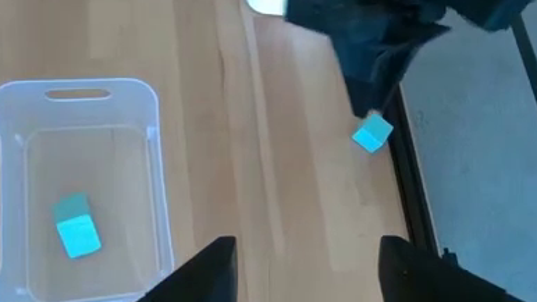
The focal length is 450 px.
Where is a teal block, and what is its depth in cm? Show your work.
Position in the image: (373, 134)
Edge pixels: (361, 147), (384, 118)
Size in the image = sqrt((384 - 361)**2 + (147 - 118)**2) = 37 px
Actual size ~ 4.2 cm
Depth = focal length * actual size / size in the image = 450 * 4.2 / 37 = 51.1 cm
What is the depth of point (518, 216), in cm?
156.9
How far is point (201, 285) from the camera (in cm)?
7.8
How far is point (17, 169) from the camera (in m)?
0.435
